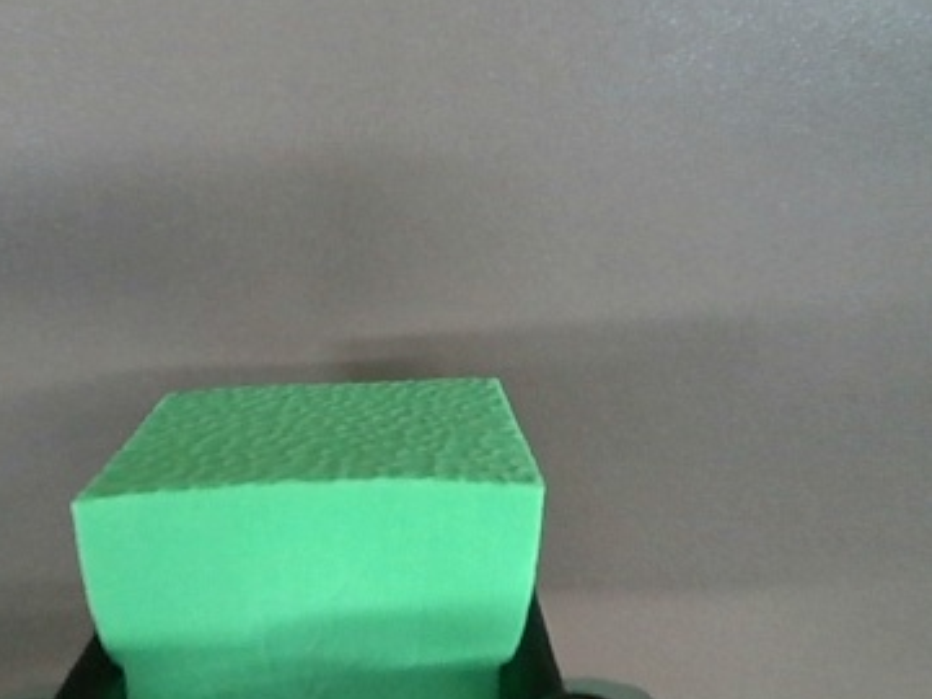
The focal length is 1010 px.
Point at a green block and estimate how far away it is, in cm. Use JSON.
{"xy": [309, 555], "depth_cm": 12.4}
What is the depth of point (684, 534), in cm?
22.7
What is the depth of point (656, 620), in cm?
23.0
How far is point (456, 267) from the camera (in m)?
0.221
